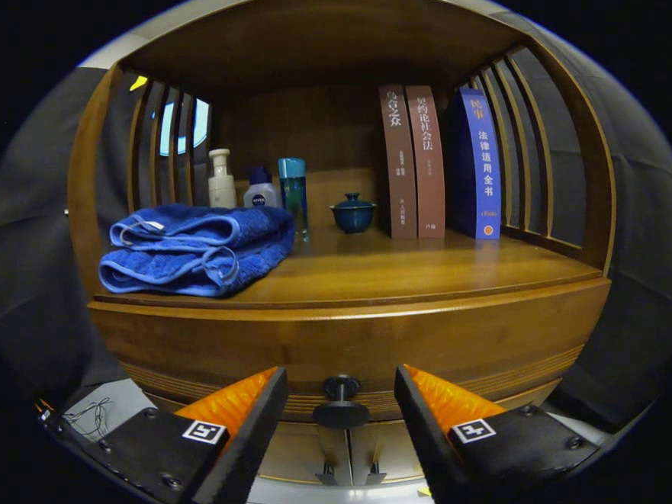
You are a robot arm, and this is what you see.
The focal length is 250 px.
Guess how far the tabletop seen at <429, 271> is from the lens.
a) 5.0 inches
b) 7.7 inches
=> b
Give me the range from the camera to the shut drawer seen at <458, 343>.
a) 9.8 inches
b) 5.4 inches
c) 17.8 inches
d) 32.3 inches
=> b
Work out how far the shut drawer seen at <458, 343> is from the tabletop seen at <429, 271>.
a) 0.8 inches
b) 3.0 inches
c) 0.4 inches
d) 1.5 inches
=> b
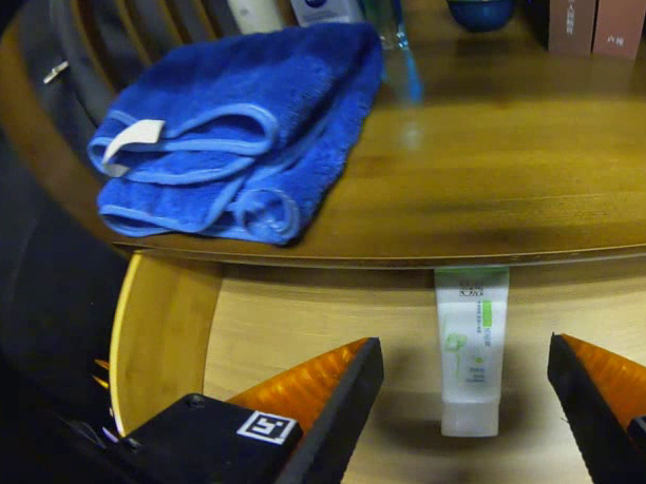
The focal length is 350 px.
Guess how far the folded blue towel seen at <236, 130> is from the lens.
a) 3.0 inches
b) 9.2 inches
c) 4.3 inches
d) 6.3 inches
=> d
Give me the range from the camera to the countertop seen at <543, 161>.
a) 0.6 inches
b) 1.3 inches
c) 2.6 inches
d) 5.4 inches
=> d
Work out how far the countertop seen at <543, 161> is from the folded blue towel seen at <236, 130>.
a) 6.0 inches
b) 3.8 inches
c) 9.6 inches
d) 15.2 inches
=> a
